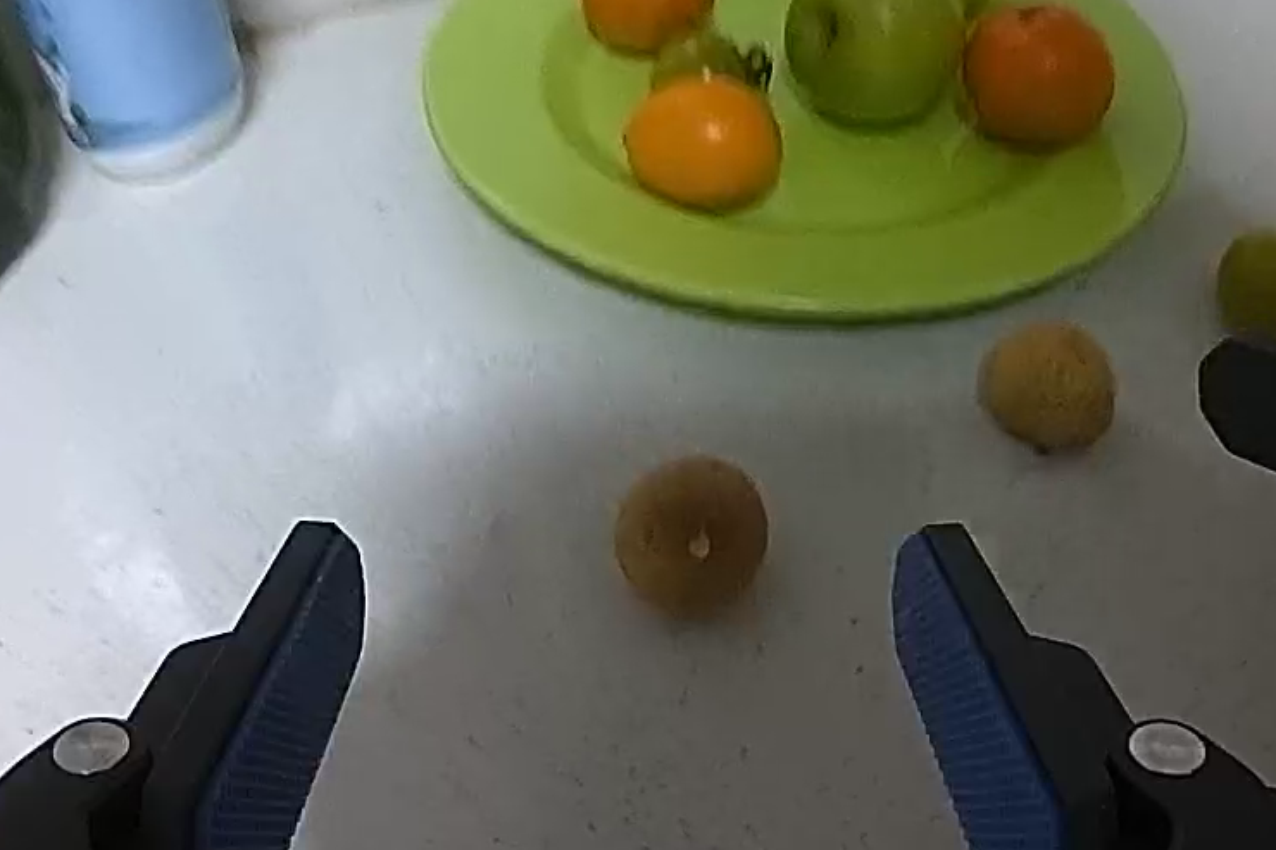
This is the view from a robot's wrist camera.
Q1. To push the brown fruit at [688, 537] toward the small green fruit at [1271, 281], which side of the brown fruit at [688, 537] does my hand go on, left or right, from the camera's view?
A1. Left

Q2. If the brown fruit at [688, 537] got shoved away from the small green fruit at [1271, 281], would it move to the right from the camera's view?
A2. No

